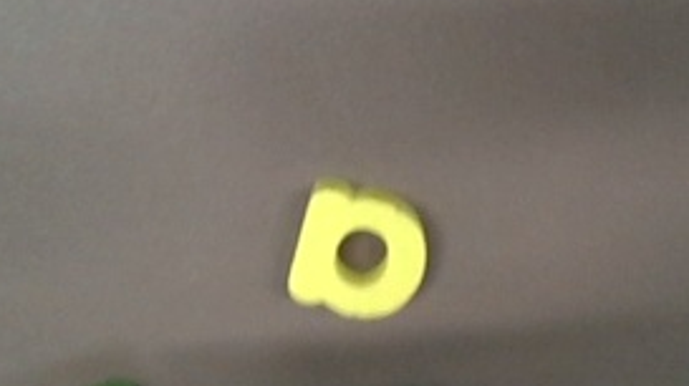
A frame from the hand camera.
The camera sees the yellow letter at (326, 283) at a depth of nineteen centimetres.
